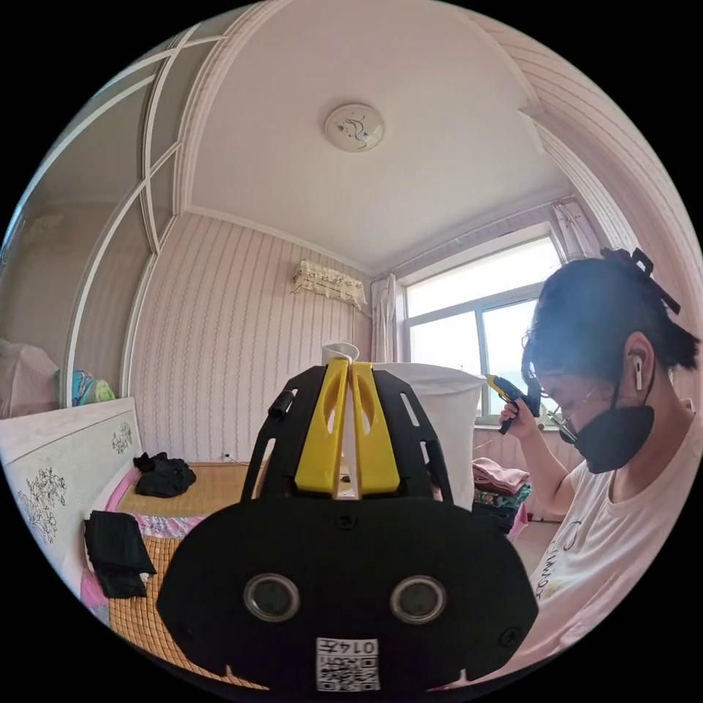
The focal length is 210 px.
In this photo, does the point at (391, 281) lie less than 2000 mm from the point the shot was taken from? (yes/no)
No
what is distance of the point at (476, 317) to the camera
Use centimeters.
205.2 cm
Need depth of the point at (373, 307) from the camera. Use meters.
2.877 m
